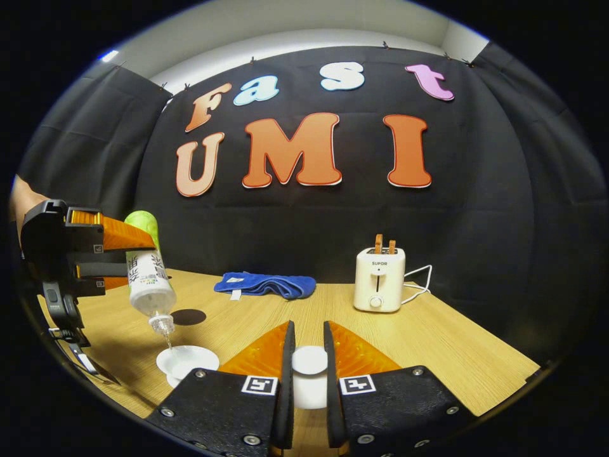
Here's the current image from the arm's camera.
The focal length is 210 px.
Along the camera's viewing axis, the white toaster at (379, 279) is 43.1 centimetres out.
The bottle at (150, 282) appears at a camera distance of 18.5 centimetres.
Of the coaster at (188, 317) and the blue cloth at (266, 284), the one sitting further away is the blue cloth.
